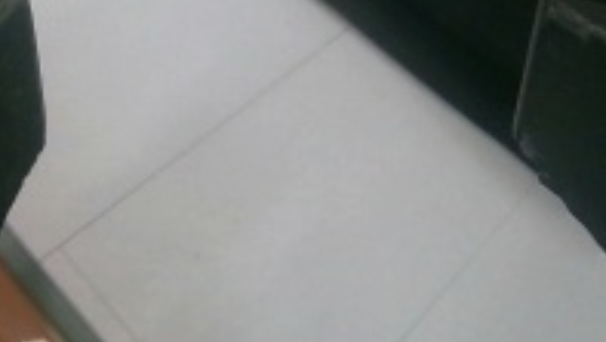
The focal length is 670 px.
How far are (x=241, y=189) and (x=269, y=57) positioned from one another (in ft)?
0.189

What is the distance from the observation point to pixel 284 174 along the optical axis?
233 millimetres

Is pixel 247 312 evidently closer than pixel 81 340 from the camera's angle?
No

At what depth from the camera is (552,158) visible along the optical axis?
103 millimetres

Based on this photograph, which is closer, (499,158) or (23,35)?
(23,35)

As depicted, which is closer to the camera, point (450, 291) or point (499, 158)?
point (450, 291)

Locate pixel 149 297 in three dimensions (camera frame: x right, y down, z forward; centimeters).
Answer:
(-4.7, 3.8, 20.3)

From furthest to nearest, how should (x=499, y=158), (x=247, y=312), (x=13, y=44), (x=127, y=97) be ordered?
1. (x=499, y=158)
2. (x=127, y=97)
3. (x=247, y=312)
4. (x=13, y=44)

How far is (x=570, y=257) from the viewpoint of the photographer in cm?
24.3

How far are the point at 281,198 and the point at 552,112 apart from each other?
13.5 centimetres

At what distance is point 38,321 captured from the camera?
0.393 feet

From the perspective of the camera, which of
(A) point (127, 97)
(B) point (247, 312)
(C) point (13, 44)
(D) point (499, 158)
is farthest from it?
(D) point (499, 158)

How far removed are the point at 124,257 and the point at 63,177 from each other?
0.034m

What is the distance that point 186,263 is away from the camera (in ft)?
0.689

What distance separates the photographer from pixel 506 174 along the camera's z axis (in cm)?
25.3

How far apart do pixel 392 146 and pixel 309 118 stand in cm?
3.2

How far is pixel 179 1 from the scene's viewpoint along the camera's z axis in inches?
10.14

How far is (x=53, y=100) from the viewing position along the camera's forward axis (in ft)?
0.739

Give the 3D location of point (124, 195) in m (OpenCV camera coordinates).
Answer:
(-0.058, 0.008, 0.215)

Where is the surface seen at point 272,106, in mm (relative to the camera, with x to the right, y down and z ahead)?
(-12, -24, 244)

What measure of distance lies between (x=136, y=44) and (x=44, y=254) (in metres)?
0.086

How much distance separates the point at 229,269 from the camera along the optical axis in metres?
0.213

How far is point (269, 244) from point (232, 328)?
0.029 m
